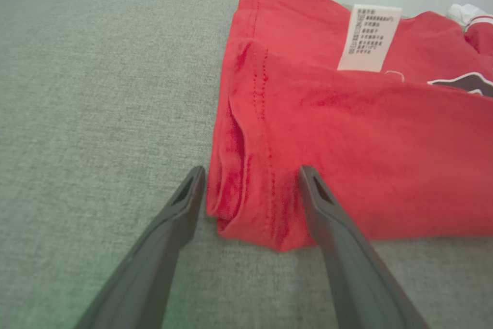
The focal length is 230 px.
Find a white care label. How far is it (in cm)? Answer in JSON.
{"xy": [368, 38], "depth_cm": 12.0}
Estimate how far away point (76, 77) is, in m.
0.127
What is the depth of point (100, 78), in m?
0.128
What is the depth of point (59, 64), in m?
0.132
